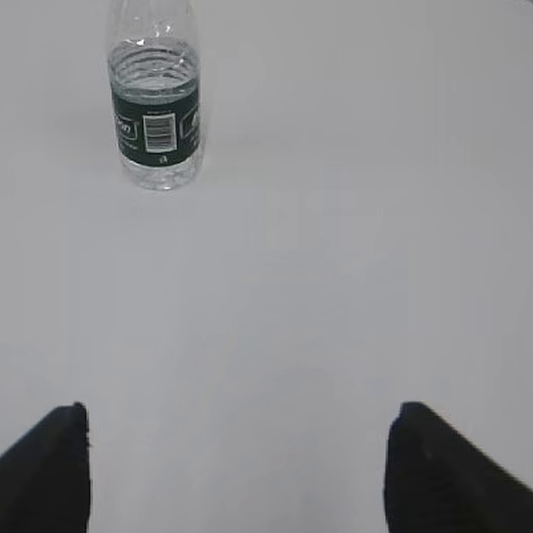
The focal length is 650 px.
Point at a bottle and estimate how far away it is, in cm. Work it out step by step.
Location: (153, 60)
Endpoints: (111, 93), (198, 90)
Apparent size = sqrt((198 - 111)^2 + (93 - 90)^2) = 87 px
True size: about 5.6 cm
Depth = focal length * true size / apparent size = 650 * 5.6 / 87 = 41.8 cm
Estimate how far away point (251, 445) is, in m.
0.358
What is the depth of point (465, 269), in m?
0.447
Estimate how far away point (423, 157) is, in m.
0.518
